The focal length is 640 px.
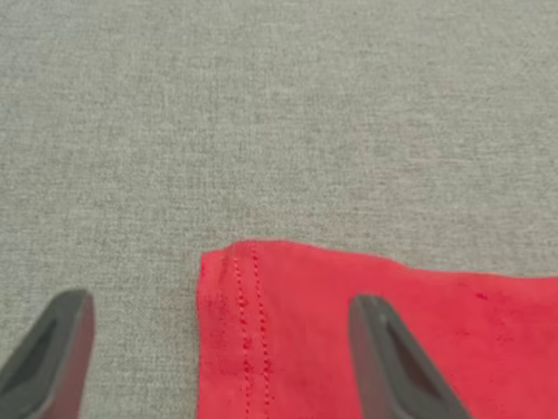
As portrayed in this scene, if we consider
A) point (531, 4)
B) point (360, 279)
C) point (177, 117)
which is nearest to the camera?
point (360, 279)

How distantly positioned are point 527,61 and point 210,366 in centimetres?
18.8

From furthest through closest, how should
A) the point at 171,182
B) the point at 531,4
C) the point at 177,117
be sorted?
the point at 531,4, the point at 177,117, the point at 171,182

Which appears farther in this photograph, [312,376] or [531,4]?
[531,4]

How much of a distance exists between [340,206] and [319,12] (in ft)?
0.378

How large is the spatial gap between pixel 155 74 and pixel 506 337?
15.5 centimetres

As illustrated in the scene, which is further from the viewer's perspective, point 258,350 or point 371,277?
point 371,277

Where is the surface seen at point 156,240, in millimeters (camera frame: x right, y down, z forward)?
(-38, 9, 193)

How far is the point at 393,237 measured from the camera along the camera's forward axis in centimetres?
20.2

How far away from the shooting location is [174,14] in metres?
0.277

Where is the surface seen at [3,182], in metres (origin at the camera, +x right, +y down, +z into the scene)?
(-0.091, -0.009, 0.203)

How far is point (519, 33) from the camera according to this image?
0.949ft

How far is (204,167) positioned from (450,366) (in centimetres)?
10.0

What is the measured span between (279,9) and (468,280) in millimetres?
154

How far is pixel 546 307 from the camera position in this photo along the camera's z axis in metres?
0.189

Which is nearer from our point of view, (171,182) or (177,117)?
(171,182)

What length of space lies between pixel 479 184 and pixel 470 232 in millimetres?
22

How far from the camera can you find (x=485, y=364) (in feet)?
0.574

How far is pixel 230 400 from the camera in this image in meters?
0.159

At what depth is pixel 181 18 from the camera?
0.275 metres

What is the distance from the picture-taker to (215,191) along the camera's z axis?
8.21 inches

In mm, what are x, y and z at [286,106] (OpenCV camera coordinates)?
(2, -37, 240)

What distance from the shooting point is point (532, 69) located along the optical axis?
26.9 centimetres
